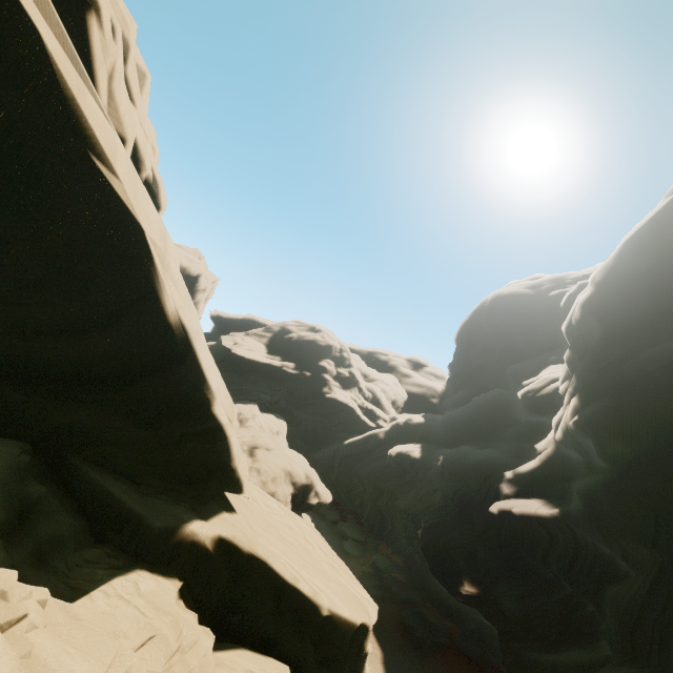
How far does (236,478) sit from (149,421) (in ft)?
8.99

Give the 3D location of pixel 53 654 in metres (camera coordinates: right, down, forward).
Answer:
(-2.39, 2.69, 2.84)

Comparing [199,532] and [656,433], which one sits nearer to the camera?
[199,532]

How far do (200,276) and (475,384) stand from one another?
66.0 metres

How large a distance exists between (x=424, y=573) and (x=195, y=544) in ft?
112

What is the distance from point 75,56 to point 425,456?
45.2m

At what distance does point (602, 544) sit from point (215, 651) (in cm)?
2134

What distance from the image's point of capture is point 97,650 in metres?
3.15

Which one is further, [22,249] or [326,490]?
[326,490]

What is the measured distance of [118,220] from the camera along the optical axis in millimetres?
4809

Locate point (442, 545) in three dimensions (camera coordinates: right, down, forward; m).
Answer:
(8.74, 17.26, 27.83)

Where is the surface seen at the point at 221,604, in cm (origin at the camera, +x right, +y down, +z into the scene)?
(-239, 555, 698)

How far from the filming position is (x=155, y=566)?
6332mm

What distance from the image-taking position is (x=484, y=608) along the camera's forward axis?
2173cm

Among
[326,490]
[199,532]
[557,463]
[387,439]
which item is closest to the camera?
[199,532]

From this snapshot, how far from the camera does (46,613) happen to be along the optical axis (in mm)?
3336

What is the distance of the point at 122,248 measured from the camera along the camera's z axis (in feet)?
16.3

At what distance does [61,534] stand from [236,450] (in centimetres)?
315

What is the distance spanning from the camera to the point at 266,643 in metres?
7.39

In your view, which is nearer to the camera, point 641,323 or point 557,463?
point 641,323

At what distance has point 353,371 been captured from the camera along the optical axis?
6388 cm

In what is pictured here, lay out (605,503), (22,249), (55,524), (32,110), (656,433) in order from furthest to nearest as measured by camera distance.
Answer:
(605,503), (656,433), (55,524), (22,249), (32,110)

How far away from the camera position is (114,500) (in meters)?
6.71
